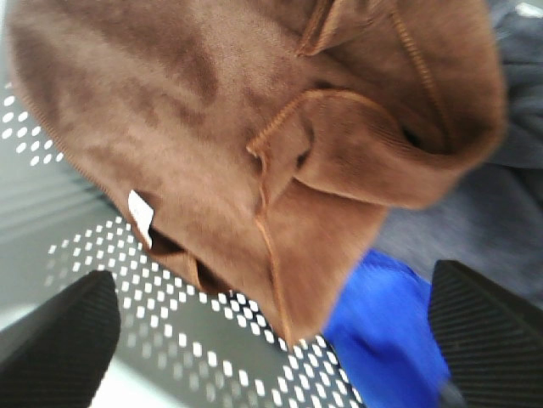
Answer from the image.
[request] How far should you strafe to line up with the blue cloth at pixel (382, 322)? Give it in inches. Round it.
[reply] Right 3 in
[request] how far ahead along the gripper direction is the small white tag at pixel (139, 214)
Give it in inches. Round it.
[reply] 7 in
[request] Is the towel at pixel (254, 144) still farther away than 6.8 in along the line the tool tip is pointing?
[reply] No
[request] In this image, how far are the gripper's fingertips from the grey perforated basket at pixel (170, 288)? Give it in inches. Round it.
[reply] 7 in
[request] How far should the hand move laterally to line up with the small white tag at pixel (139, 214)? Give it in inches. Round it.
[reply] Left 4 in
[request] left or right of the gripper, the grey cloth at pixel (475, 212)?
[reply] Right
